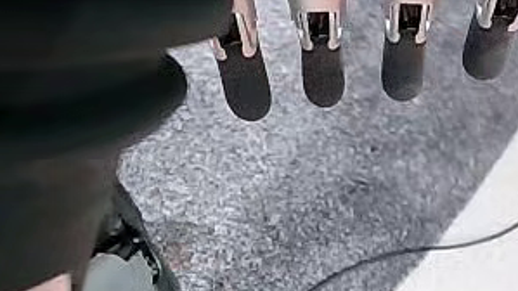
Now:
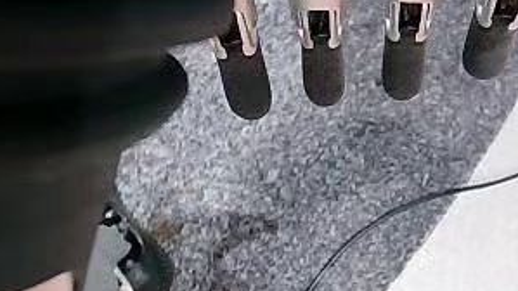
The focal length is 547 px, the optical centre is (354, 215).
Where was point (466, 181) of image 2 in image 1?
[438, 241]
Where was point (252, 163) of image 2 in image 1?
[258, 207]
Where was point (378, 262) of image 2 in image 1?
out of view
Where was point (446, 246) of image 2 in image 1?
out of view
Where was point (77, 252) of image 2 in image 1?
on the gripper
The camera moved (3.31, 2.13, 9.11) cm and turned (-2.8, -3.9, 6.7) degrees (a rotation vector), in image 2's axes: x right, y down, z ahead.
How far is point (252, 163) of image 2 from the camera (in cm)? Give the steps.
Same point in image 1: (258, 207)
Lens distortion: small
With the camera's turn undone = (258, 207) rotated by (2.8, 3.9, -6.7) degrees = (294, 189)
Disparity in x = 294 - 252 = 42 px
Pixels from centre = 294 - 354 = -60 px
Depth = (focal length × move right - pixels from centre × move ahead) / disparity = (547 × 3.31 - (-60) × 9.11) / 42 = (1810.57 - (-546.6)) / 42 = 2357.17 / 42 = 56.1 cm
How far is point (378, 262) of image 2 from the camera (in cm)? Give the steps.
Same point in image 1: out of view, so can't triangulate
Depth ≈ 59.4 cm
